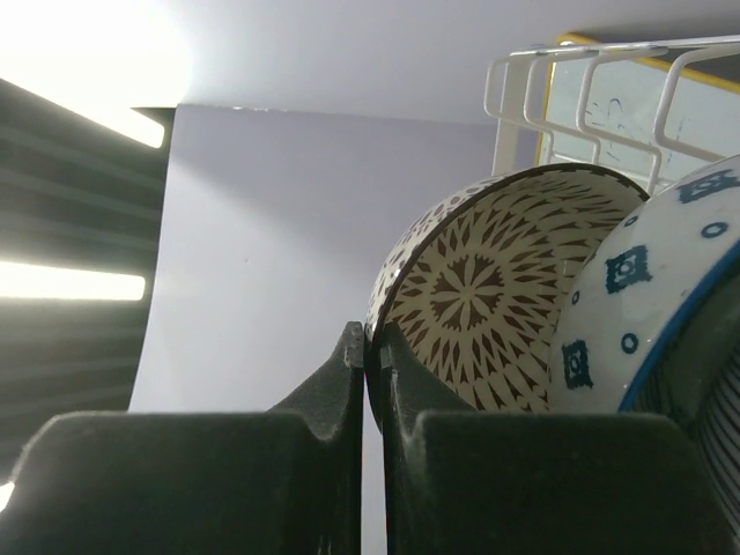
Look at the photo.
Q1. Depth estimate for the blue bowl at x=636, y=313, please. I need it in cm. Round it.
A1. 10 centimeters

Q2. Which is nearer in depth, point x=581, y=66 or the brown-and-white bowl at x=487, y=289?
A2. the brown-and-white bowl at x=487, y=289

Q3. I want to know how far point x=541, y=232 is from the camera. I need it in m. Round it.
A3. 0.18 meters

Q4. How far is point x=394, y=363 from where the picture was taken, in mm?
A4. 105 millimeters

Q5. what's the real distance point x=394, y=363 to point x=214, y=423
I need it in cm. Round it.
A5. 7 centimeters

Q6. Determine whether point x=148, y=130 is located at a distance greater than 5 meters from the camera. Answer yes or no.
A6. no

